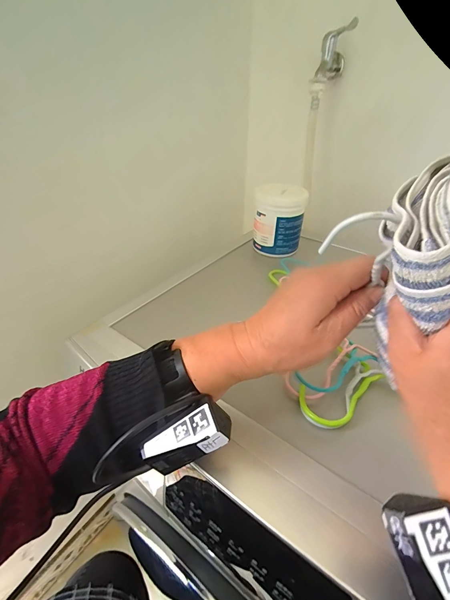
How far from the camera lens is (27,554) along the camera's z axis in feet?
2.37

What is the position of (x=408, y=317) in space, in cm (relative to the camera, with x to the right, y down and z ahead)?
(12.0, 1.1, 19.6)

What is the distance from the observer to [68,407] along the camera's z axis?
256 mm

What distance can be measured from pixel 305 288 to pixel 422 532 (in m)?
0.15

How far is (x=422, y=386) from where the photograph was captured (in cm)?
18.6

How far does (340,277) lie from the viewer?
222 mm

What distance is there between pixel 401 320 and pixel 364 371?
16.1 cm

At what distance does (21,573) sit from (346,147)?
1.35 m

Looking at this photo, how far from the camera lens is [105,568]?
506mm

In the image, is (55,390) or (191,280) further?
(191,280)

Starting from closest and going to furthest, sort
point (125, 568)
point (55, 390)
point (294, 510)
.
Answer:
point (55, 390) → point (294, 510) → point (125, 568)

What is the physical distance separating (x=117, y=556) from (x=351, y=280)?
0.63 metres

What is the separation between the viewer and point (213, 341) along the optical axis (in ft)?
0.84

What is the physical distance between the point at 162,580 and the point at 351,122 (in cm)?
111.0

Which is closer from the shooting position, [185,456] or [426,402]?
[426,402]

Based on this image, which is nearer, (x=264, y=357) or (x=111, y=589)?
(x=264, y=357)

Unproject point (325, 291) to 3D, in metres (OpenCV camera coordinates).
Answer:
(0.074, -0.006, 0.221)

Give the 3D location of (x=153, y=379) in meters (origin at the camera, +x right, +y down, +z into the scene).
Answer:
(-0.059, 0.066, 0.248)

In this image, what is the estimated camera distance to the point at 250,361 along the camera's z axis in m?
0.24

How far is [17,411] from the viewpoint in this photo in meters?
0.26

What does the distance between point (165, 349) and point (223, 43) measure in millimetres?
565

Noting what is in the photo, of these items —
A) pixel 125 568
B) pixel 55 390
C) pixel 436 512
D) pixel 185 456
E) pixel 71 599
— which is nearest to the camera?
pixel 436 512

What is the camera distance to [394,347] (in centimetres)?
20.6
